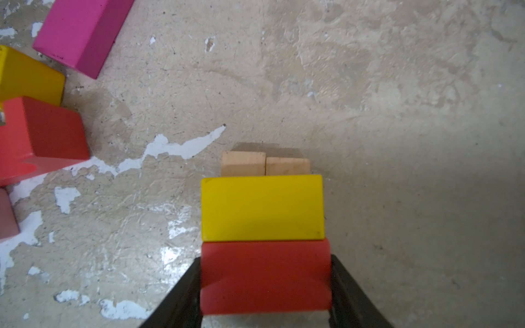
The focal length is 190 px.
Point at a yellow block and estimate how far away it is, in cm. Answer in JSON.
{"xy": [267, 207], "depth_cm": 8.7}
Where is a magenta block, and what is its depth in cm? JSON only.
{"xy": [82, 24], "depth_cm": 10.8}
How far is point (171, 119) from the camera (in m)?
0.119
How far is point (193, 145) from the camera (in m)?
0.118
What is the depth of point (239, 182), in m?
0.088
